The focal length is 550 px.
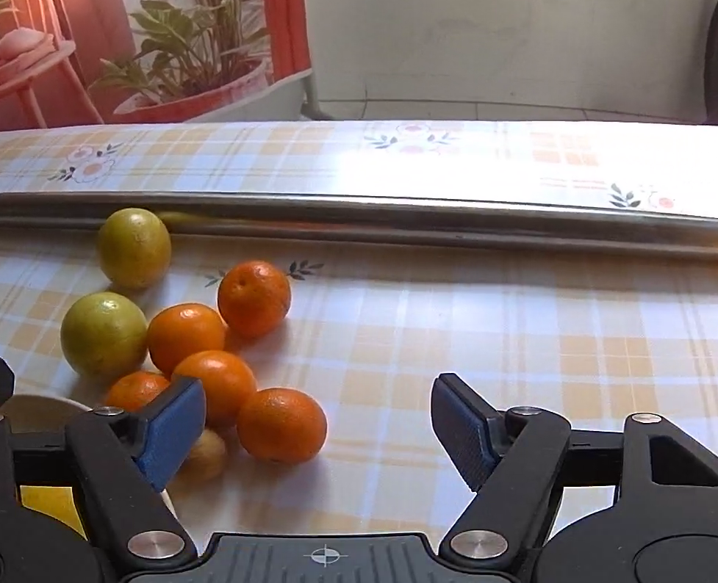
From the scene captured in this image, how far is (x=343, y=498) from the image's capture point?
0.738ft

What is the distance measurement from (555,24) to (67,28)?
3.663 feet

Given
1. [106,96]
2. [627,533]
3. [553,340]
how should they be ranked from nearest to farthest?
[627,533] → [553,340] → [106,96]

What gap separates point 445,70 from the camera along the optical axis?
134.6 cm

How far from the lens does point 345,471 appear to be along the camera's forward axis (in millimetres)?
234

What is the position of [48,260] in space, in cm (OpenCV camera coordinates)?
(-22.0, -2.0, 34.6)

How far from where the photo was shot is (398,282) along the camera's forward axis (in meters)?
0.309

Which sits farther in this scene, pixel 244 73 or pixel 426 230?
pixel 244 73

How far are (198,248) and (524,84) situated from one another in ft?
4.095

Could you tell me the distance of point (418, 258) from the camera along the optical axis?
320mm

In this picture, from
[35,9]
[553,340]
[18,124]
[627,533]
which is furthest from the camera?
[18,124]

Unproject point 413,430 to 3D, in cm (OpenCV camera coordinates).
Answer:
(2.5, 6.3, 24.5)

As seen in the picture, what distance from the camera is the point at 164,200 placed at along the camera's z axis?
335 mm

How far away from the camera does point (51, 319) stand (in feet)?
1.008

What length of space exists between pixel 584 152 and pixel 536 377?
0.217 meters

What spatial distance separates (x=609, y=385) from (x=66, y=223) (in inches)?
14.22

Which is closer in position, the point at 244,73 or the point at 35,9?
the point at 35,9

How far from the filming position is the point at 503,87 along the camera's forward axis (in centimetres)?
135.9

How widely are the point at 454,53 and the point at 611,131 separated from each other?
3.337 feet

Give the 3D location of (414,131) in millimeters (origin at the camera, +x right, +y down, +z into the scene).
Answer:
(45, -128, 427)

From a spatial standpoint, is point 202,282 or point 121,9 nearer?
point 202,282

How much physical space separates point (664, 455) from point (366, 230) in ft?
0.821

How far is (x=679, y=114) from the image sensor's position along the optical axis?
128.4cm
